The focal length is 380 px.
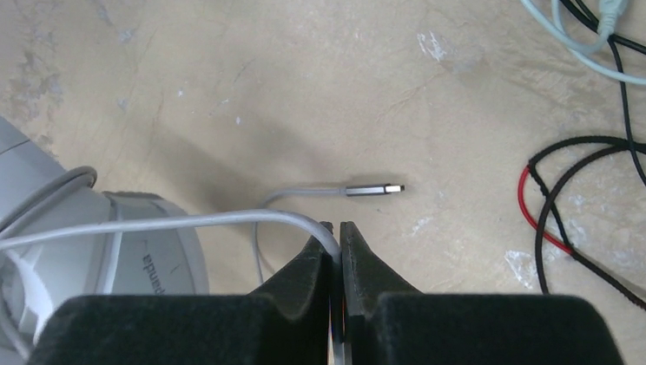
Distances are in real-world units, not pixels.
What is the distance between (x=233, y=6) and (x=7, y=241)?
0.821 ft

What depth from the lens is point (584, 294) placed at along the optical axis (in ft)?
0.840

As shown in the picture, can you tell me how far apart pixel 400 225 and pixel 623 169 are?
156mm

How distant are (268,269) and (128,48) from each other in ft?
0.868

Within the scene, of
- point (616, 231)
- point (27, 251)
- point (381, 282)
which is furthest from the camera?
point (616, 231)

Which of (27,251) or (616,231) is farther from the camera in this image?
(616,231)

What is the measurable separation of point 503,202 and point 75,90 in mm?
463

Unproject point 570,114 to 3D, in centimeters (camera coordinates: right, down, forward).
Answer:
(16.2, -4.4, 23.8)

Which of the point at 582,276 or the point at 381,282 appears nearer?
the point at 381,282

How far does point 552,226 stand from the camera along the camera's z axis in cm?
25.6

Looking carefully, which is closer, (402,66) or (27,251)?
(27,251)

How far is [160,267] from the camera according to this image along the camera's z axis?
199mm

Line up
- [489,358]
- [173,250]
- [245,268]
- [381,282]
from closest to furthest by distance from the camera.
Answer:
[489,358] → [381,282] → [173,250] → [245,268]

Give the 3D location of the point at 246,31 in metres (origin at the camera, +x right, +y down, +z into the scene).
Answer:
(-0.066, -0.130, 0.329)

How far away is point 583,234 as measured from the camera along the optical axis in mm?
249

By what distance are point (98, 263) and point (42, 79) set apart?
0.394 metres

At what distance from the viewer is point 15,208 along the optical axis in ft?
0.534

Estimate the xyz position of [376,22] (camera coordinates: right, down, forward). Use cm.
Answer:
(4.0, -11.8, 28.0)

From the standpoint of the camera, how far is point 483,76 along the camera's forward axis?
0.840 ft

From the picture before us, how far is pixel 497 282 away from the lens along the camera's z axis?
0.922 ft

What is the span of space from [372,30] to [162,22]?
210 millimetres

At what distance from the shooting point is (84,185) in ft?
0.613

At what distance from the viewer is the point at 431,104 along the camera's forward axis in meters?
0.275
